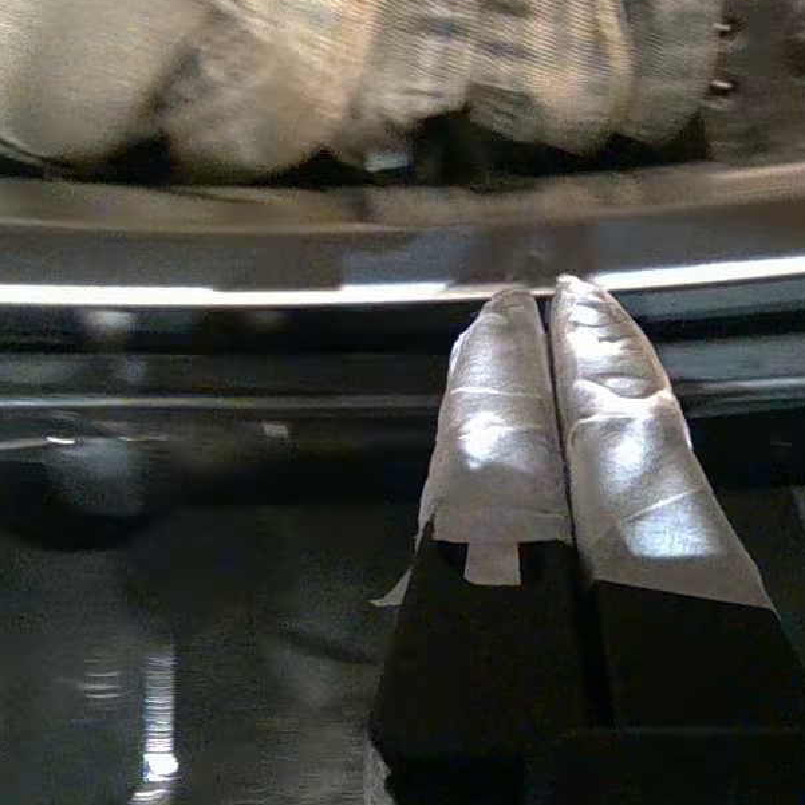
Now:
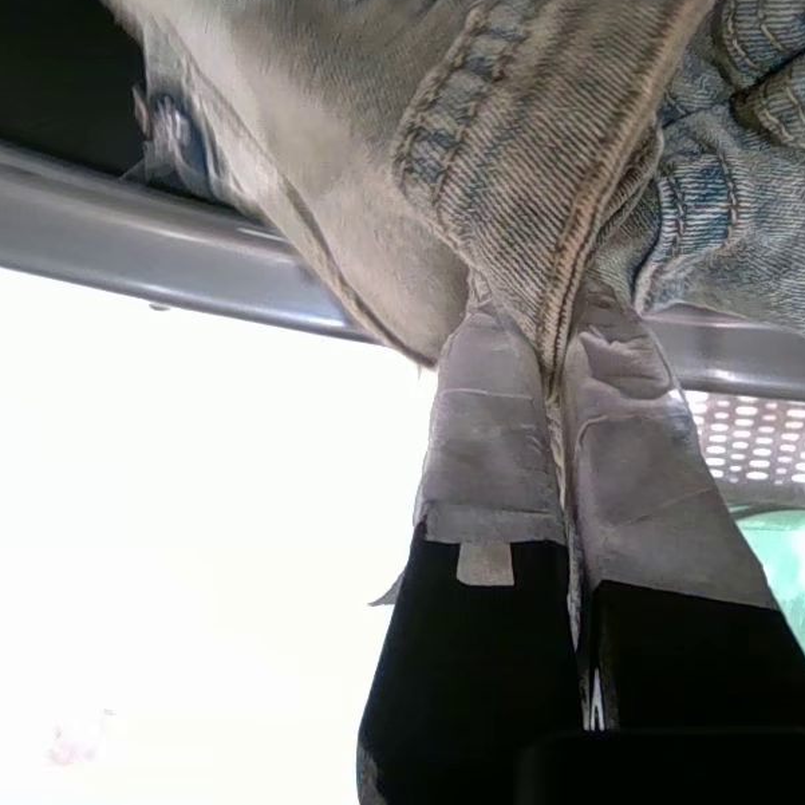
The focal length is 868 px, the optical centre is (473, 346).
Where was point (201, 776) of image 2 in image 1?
out of view
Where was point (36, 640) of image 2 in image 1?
out of view
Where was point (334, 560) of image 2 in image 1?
out of view
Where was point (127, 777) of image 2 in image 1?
out of view
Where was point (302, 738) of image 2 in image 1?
out of view
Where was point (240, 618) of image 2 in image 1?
out of view
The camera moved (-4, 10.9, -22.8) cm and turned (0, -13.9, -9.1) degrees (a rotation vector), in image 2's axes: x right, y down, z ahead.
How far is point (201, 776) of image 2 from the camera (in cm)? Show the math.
Same point in image 1: out of view, so can't triangulate
Depth by eye ~ 69.8 cm
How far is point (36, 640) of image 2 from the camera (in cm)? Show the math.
Same point in image 1: out of view, so can't triangulate
Depth by eye ~ 70.7 cm
